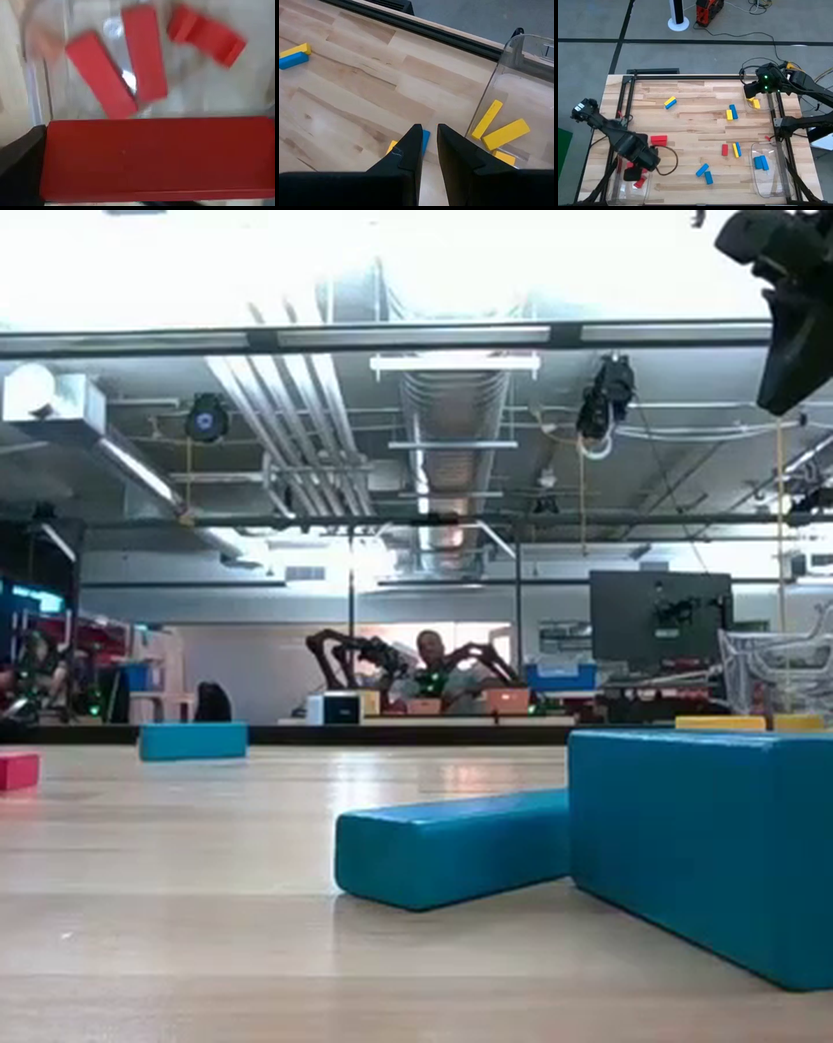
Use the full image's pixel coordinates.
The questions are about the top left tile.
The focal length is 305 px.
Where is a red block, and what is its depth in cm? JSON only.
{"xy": [161, 157], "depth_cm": 9.5}
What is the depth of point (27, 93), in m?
0.301
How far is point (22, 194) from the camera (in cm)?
7.9
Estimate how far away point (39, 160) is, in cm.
8.9
